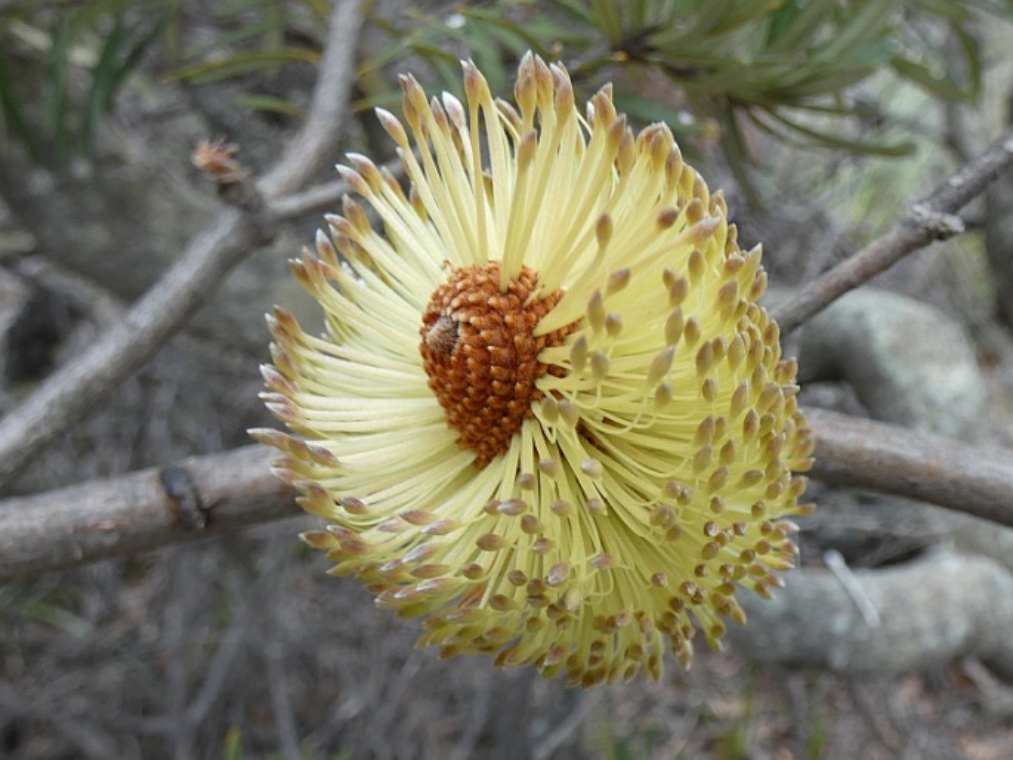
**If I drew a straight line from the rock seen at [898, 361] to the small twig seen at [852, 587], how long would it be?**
In the real scene, the rock seen at [898, 361] and the small twig seen at [852, 587] are separated by 219 mm, point to point.

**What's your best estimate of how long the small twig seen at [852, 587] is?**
At its longest, the small twig seen at [852, 587] measures roughly 43 mm.

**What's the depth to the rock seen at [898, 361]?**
Seen from the camera, the rock seen at [898, 361] lies at a depth of 829 mm.

